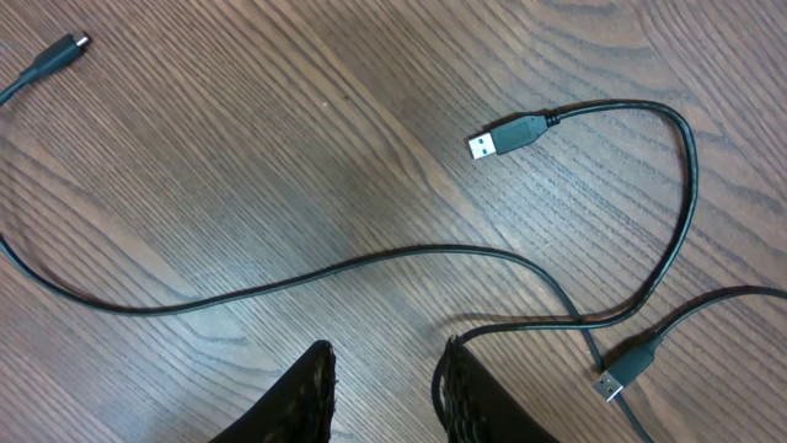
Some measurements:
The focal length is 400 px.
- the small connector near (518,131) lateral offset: Right: 7 cm.
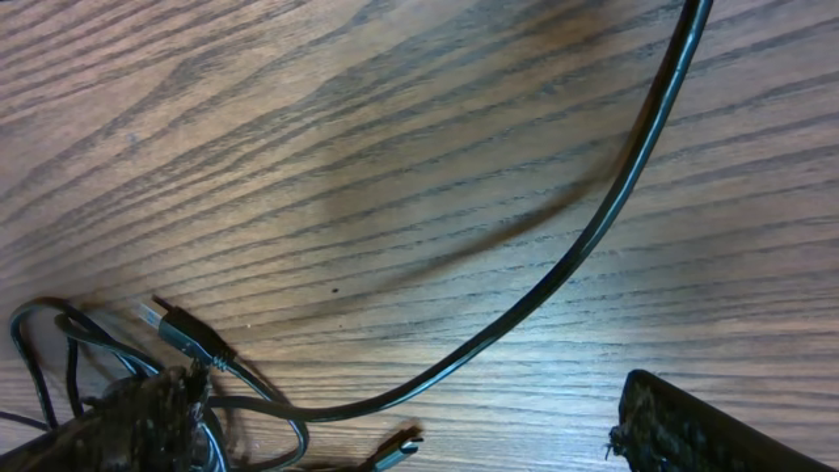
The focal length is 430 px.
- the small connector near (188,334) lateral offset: Left: 10 cm.
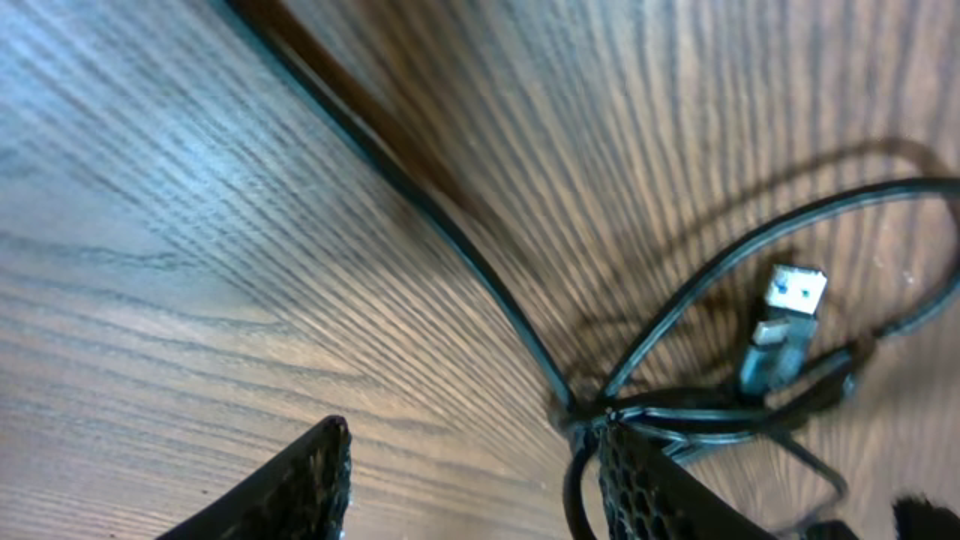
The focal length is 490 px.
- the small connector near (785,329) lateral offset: Right: 9 cm.
